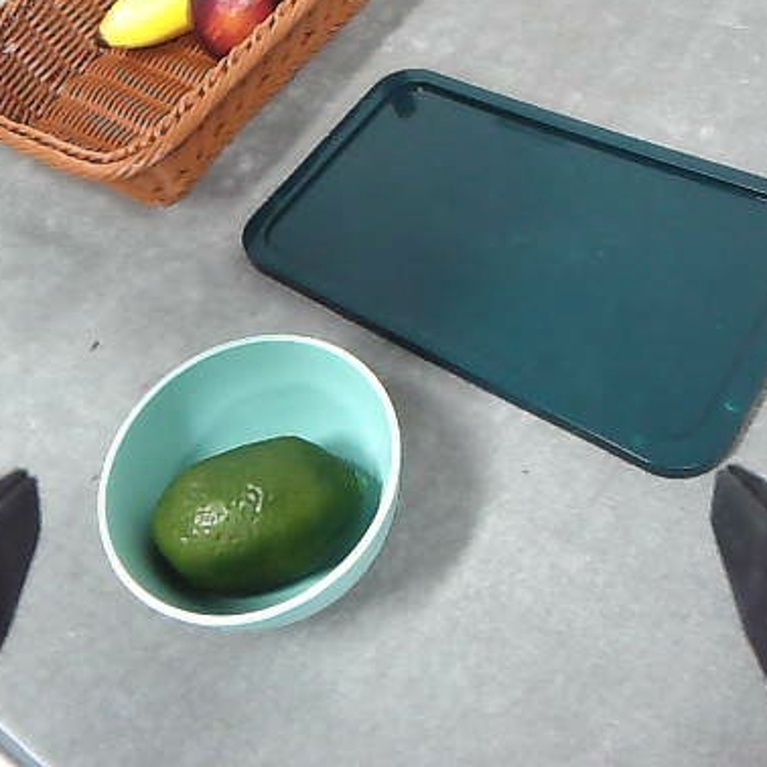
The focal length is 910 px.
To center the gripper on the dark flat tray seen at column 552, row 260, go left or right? Measured against the claw, the dark flat tray seen at column 552, row 260 lies right.
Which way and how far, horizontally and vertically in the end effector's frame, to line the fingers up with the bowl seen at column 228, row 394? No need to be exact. Aligning the claw with the bowl seen at column 228, row 394 in the gripper's own frame takes 6 centimetres to the left and 12 centimetres down.
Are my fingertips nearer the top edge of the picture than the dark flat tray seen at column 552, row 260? No.
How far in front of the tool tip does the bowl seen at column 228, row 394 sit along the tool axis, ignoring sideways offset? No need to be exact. The bowl seen at column 228, row 394 lies ahead of the gripper tips, along the gripper axis, by 25 centimetres.
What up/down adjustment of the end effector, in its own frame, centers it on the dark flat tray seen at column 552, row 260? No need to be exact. In the gripper frame, the vertical correction needed to align with the dark flat tray seen at column 552, row 260 is 8 centimetres down.
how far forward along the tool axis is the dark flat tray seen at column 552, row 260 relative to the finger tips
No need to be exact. Counting only the direction the gripper points, the dark flat tray seen at column 552, row 260 is ahead of the jaw tips by 31 centimetres.
